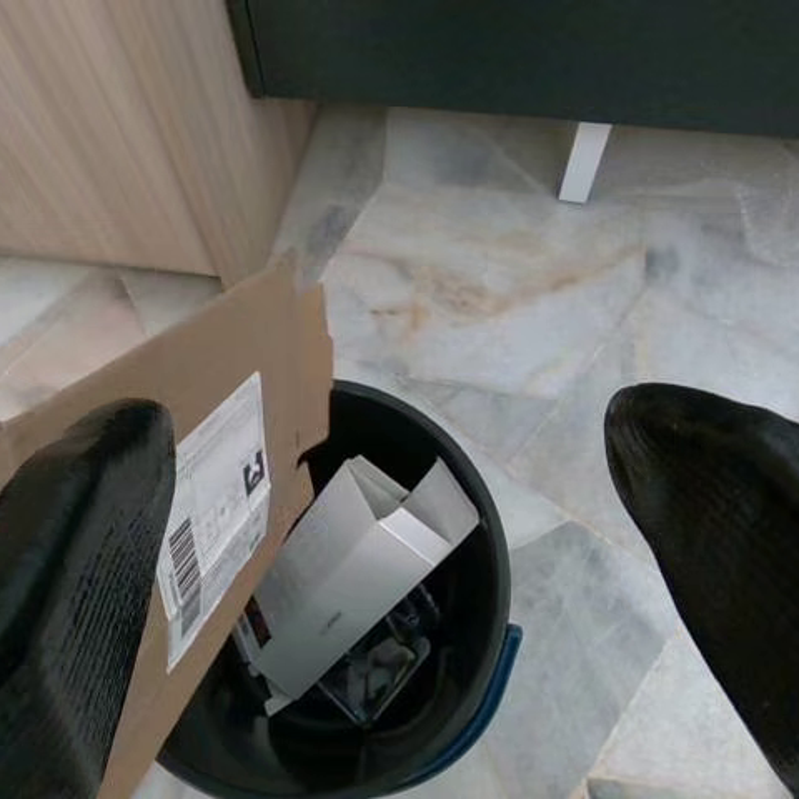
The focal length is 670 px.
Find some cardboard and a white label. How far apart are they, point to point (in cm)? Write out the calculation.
Cardboard: at (247, 357), depth ≈ 29.9 cm
White label: at (212, 510), depth ≈ 29.0 cm
Difference in the image plane ≈ 6.8 cm
Depth difference = 29.9 − 29.0 = 0.9 cm
Total distance = √(difference in the image plane² + depth difference²) = √(6.8² + 0.9²) = 6.9 cm
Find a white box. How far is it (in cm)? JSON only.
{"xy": [355, 566], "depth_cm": 52.6}
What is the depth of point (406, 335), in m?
0.843
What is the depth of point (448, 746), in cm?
42.2
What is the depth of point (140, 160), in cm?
63.1
